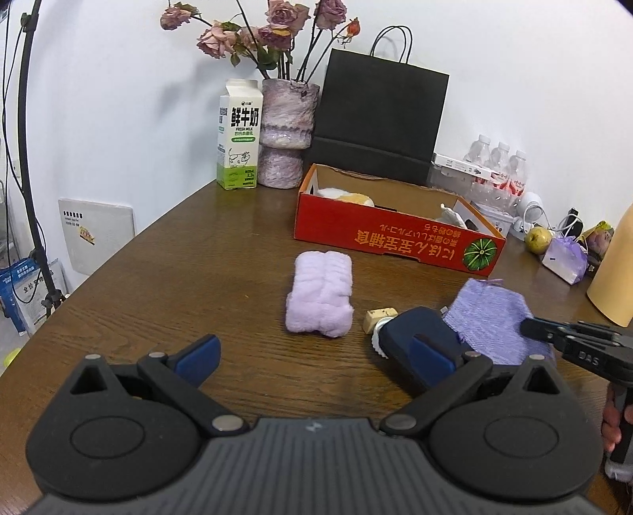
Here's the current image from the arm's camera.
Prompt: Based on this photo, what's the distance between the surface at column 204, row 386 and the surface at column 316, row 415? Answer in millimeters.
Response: 87 millimeters

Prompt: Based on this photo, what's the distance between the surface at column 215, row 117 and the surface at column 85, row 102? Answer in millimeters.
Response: 526 millimeters

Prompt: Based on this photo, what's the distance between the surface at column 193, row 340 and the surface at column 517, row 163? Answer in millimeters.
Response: 814 millimeters

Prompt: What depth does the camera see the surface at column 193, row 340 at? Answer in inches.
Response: 9.3 inches

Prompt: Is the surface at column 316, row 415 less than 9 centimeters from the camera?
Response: no

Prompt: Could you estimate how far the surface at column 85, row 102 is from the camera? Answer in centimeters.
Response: 63.9 centimeters

